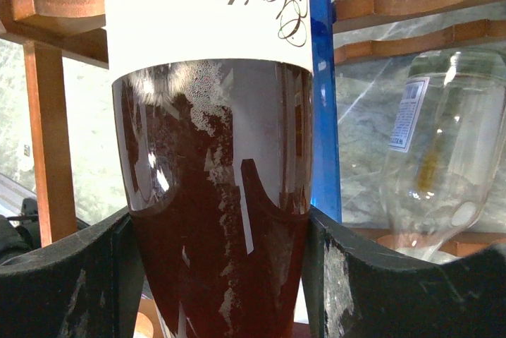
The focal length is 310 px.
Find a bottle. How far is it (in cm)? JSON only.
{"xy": [212, 56], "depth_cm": 8.4}
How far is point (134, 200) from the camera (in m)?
0.10
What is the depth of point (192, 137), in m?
0.09
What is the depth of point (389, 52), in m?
0.32
